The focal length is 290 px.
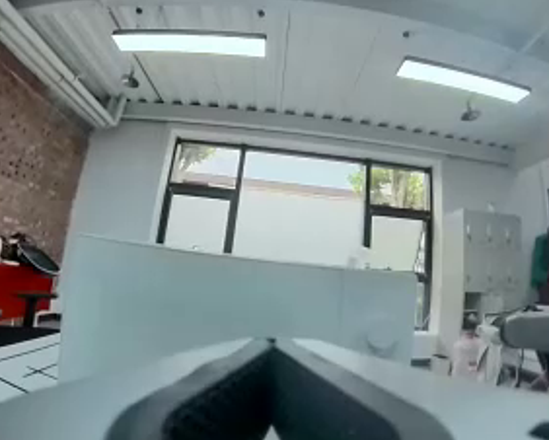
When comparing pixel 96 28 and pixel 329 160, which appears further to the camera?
pixel 329 160

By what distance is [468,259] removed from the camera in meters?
2.837

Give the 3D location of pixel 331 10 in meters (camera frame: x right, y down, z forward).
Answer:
(0.375, -1.327, 1.595)

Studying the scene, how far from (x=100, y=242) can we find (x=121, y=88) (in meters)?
3.405

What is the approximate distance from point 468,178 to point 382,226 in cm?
137.6

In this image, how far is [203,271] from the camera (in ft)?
1.178

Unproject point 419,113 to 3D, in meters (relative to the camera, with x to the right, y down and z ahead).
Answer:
(1.650, -1.185, 3.013)

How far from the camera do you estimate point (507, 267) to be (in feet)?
9.281

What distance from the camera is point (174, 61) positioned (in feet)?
8.221

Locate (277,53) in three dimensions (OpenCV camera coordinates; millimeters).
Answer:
(32, -1453, 2331)

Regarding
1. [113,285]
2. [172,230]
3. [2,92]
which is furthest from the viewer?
[172,230]

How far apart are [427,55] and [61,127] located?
3676 mm

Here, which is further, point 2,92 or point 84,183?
point 84,183

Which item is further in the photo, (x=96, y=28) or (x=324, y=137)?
(x=324, y=137)

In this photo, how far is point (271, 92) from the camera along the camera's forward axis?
9.643 ft

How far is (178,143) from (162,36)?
6.339 feet

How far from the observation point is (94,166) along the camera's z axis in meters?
3.188

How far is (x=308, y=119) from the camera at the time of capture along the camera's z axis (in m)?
3.338

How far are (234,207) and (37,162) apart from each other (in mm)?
2212

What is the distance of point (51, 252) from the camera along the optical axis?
278.8cm

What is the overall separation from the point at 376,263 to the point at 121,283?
139.84 inches

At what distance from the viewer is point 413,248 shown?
11.833 ft

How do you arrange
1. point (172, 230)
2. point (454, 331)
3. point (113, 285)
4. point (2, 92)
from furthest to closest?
point (172, 230), point (454, 331), point (2, 92), point (113, 285)
